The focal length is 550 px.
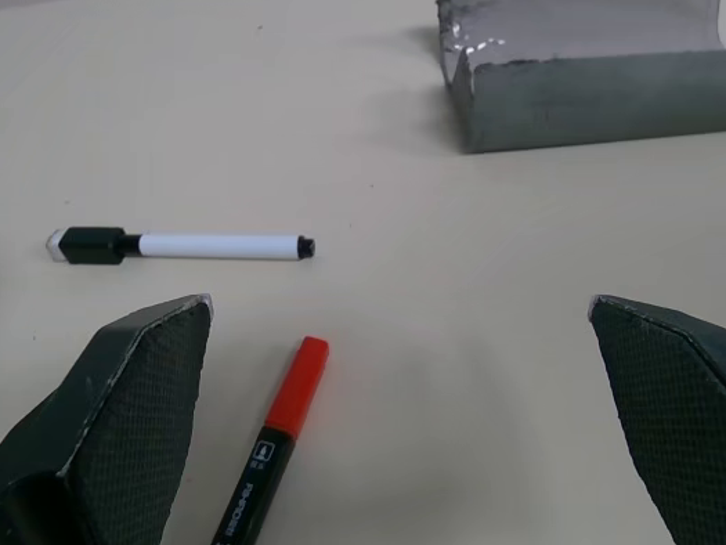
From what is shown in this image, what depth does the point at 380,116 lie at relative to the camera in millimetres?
277

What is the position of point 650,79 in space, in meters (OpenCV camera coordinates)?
(0.123, -0.083, 0.232)

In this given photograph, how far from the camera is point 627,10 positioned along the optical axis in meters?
0.302

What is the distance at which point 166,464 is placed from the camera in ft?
0.259

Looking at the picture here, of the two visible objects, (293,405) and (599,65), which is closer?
(293,405)

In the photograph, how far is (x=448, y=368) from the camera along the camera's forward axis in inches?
6.87

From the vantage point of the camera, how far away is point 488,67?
22.4 cm

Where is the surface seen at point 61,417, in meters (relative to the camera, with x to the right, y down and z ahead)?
(-0.034, 0.016, 0.060)

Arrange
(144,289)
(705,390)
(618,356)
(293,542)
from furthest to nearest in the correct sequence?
1. (144,289)
2. (293,542)
3. (618,356)
4. (705,390)

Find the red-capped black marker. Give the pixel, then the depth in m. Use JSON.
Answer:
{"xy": [260, 469], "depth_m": 0.155}

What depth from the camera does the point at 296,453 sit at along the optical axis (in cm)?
16.3

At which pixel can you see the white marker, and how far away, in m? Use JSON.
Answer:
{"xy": [179, 246], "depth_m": 0.218}

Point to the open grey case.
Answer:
(602,61)

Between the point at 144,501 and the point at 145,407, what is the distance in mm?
12

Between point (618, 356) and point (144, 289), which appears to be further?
point (144, 289)

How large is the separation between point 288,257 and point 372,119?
0.332ft

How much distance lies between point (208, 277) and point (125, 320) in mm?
134

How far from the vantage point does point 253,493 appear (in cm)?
15.2

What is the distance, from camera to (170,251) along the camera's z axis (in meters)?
0.219

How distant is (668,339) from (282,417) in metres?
0.115
